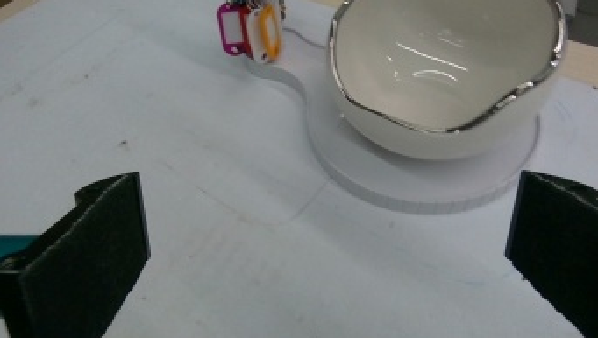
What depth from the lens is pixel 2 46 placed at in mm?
425

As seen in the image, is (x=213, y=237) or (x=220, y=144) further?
(x=220, y=144)

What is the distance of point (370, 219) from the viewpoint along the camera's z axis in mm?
256

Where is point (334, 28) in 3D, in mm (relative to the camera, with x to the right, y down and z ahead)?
(21, -87, 236)

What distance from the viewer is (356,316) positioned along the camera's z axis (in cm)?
22.1

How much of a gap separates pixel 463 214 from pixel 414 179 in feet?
0.127

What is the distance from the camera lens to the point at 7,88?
14.89 inches

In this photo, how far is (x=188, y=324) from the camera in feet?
0.741

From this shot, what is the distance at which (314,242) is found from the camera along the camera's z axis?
25.0cm

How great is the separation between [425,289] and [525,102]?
0.382ft

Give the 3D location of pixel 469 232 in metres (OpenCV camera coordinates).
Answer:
(0.107, 0.040, 0.244)

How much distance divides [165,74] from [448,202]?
10.93 inches

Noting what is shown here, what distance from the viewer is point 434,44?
0.909 ft

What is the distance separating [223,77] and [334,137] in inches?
5.29

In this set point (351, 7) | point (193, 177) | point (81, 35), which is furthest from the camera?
point (81, 35)

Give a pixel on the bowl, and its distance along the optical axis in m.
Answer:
(449, 58), 0.277 m

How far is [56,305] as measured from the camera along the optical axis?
2.32 inches

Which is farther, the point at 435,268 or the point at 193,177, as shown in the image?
the point at 193,177
